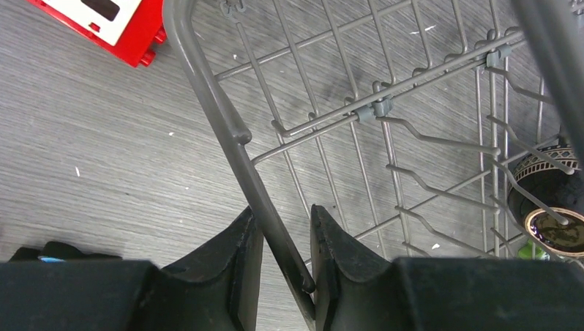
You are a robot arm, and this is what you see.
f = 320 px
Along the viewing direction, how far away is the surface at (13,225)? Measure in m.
About 0.220 meters.
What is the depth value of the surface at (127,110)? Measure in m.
About 0.217 meters.
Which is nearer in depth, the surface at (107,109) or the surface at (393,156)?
The surface at (107,109).
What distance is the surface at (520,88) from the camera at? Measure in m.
About 0.281 meters.
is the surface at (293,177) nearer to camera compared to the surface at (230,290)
Nope.
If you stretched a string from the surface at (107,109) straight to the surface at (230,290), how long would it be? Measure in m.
About 0.195 meters.
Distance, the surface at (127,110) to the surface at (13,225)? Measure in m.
About 0.116 meters.
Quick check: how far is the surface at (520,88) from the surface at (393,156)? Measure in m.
About 0.136 meters.
